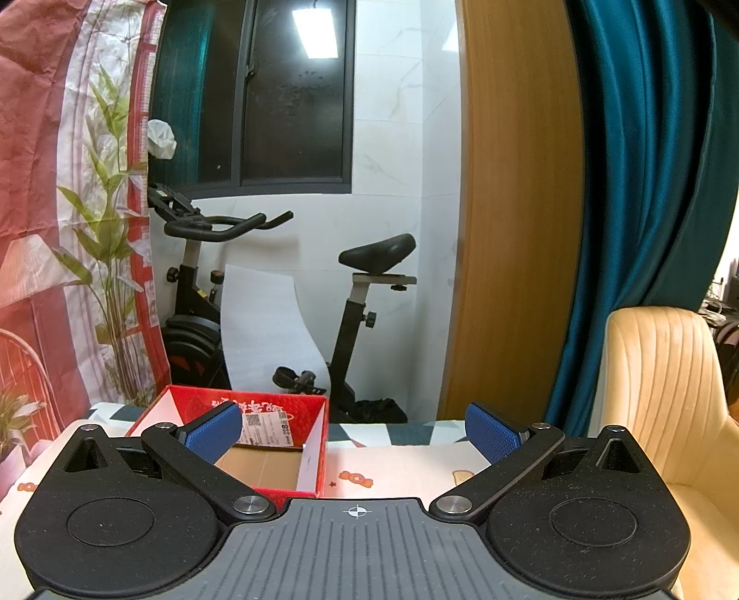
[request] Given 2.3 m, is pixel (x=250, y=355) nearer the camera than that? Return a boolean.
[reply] True
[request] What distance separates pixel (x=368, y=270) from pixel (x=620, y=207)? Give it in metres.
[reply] 0.733
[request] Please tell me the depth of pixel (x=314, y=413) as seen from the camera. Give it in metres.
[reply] 0.586
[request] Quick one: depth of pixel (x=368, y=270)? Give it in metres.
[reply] 1.041
